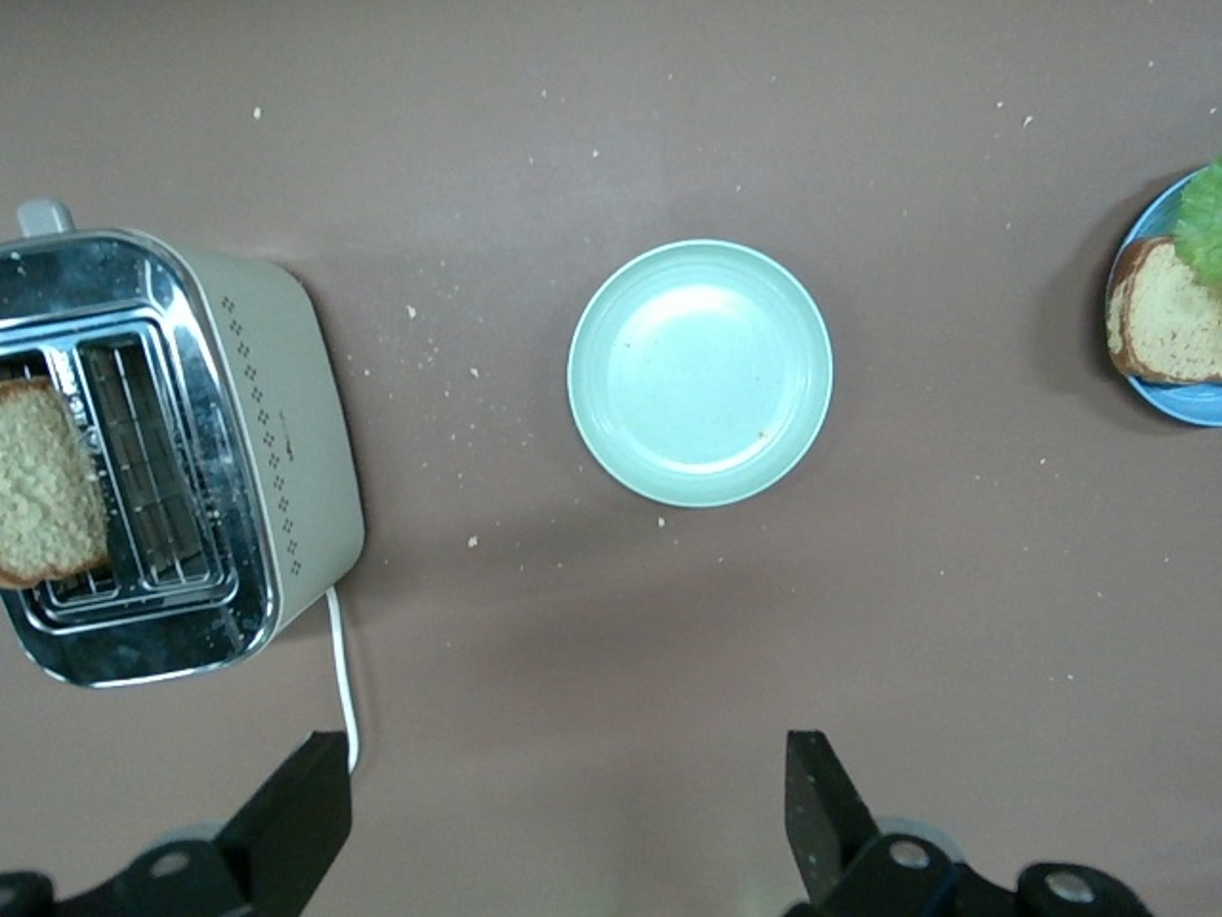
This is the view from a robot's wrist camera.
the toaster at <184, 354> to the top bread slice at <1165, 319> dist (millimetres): 650
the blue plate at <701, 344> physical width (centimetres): 19.8
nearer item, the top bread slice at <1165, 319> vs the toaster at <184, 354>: toaster
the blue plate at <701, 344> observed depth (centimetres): 56.5
